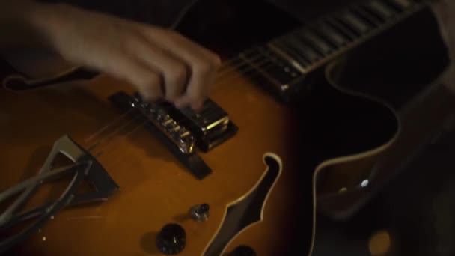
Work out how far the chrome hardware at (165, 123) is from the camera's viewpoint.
589 millimetres.
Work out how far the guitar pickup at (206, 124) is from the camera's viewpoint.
587 millimetres.
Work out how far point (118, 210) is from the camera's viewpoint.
529 millimetres.
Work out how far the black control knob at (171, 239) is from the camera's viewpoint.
506 millimetres.
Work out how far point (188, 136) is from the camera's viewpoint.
580 millimetres.
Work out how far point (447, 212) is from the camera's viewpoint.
791 millimetres.
